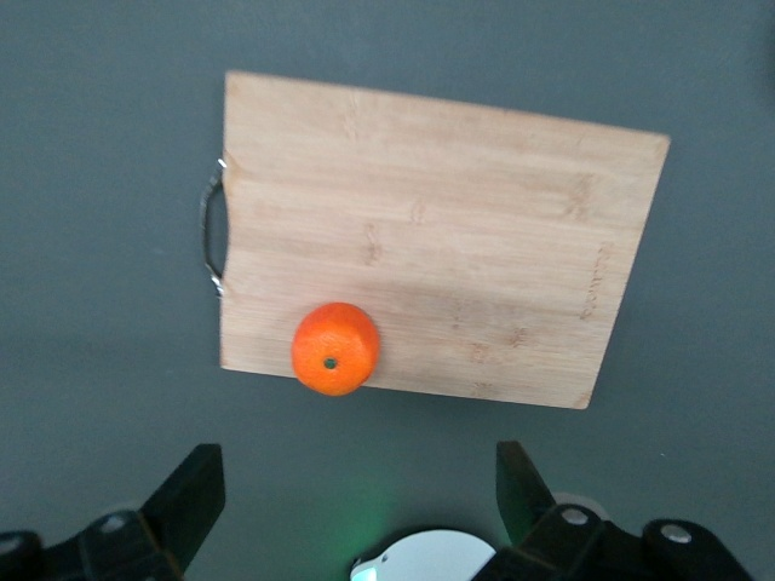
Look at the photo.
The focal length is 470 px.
Question: If the orange at pixel (336, 347) rested centered on top of the board at pixel (436, 230), would it hide the board at pixel (436, 230) from a camera looking straight down?
Answer: no

Question: Is it a mistake to think the orange at pixel (336, 347) is smaller in real life than the board at pixel (436, 230)?
Answer: no

